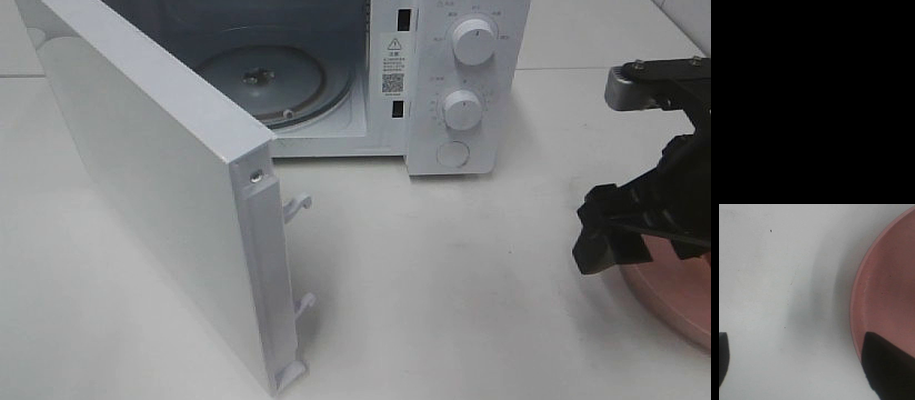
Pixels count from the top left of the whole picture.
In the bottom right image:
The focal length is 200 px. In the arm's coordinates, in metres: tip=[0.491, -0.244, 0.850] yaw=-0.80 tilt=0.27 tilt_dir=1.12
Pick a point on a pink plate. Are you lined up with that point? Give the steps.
Pink plate: at (892, 285)
Going straight down, the gripper lands at: (801, 314)
Gap right in the image: about 0.090 m
Gap up in the image: about 0.031 m
Image right, in the arm's axes = (cos(yaw), sin(yaw)) = (cos(-0.80), sin(-0.80)) = (0.697, -0.717)
Image up, in the arm's axes = (-sin(yaw), cos(yaw)) = (0.717, 0.697)
Move = gap right * image right + gap up * image up = 0.090 * (0.697, -0.717) + 0.031 * (0.717, 0.697) = (0.085, -0.043) m
Goal = tip + move = (0.491, -0.244) + (0.085, -0.043) = (0.576, -0.287) m
Length of the move = sqrt(0.085^2 + (-0.043)^2) = 0.095 m
Lined up (within 0.02 m)? 0.095 >= 0.02, so no
